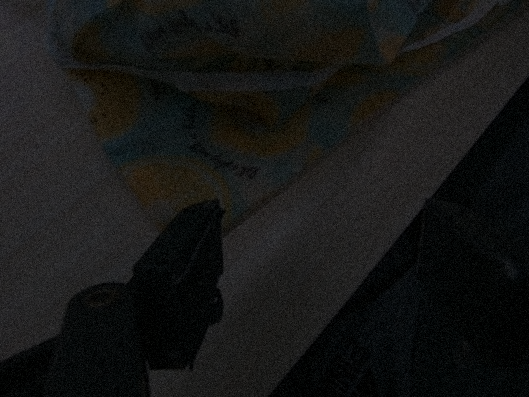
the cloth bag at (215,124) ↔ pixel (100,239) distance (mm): 69
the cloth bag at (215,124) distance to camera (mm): 167
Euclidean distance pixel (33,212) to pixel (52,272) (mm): 27
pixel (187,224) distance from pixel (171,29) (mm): 65
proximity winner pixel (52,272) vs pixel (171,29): pixel (171,29)
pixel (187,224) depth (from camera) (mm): 90
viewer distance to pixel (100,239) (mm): 151
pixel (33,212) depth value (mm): 155
